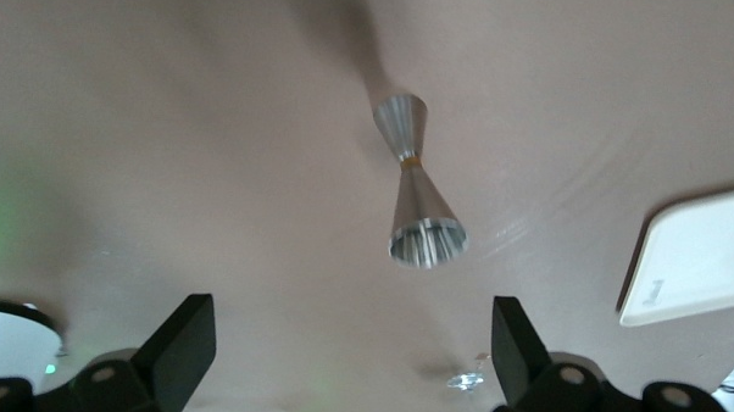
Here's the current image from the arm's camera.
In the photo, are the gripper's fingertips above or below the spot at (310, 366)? above
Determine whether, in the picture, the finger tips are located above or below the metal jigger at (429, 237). below
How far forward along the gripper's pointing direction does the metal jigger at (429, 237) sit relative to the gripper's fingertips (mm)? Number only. 117
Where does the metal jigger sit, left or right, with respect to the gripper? right
